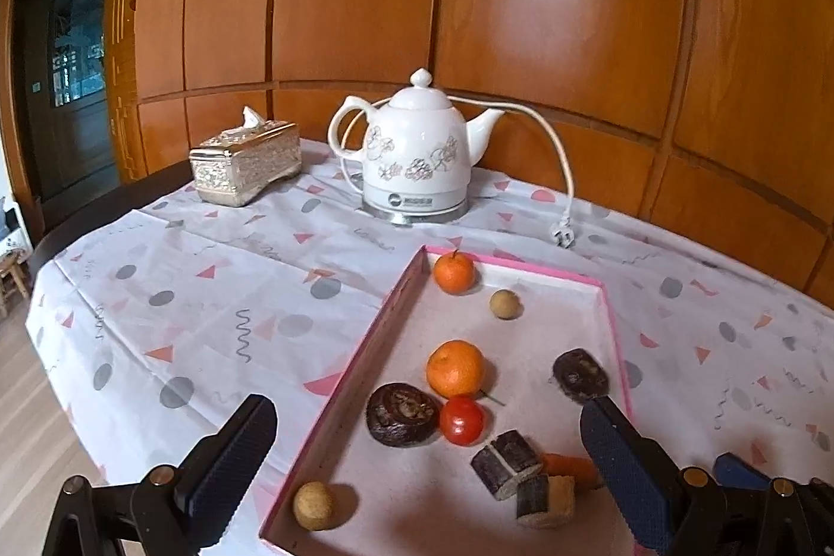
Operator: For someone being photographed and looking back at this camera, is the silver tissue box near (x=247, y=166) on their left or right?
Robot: right
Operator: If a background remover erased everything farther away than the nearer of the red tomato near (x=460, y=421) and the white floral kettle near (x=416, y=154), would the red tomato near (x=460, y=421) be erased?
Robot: no
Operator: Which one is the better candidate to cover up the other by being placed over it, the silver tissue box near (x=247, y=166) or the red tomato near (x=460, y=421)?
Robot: the silver tissue box
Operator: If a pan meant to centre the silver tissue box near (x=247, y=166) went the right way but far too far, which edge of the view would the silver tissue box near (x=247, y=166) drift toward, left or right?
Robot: right
